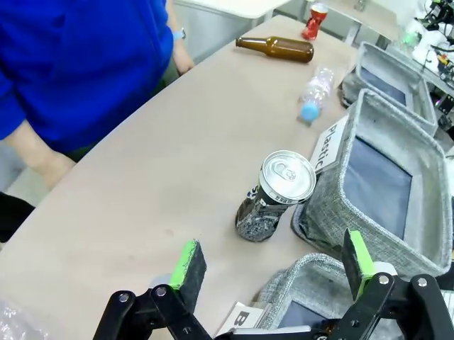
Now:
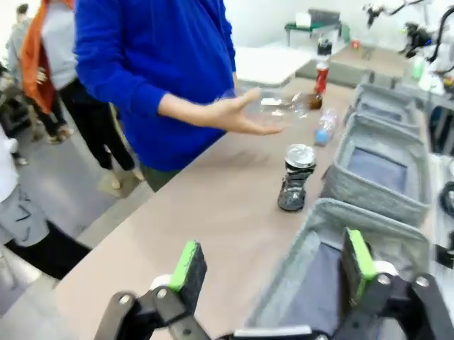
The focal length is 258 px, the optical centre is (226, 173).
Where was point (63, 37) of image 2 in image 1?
out of view
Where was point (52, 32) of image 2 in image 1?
out of view
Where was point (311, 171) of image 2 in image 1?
[302, 203]
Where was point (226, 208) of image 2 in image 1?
[155, 227]
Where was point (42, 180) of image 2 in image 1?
out of view
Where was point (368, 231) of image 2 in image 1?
hidden
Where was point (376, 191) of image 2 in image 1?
[389, 244]
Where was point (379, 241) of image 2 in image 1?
hidden
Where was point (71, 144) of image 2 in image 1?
hidden
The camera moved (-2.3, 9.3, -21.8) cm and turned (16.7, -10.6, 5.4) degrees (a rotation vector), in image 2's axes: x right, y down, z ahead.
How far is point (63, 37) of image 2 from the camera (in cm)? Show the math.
Same point in image 1: out of view, so can't triangulate
Depth ≈ 102.9 cm
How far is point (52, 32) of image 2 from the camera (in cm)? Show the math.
Same point in image 1: out of view, so can't triangulate
Depth ≈ 97.5 cm
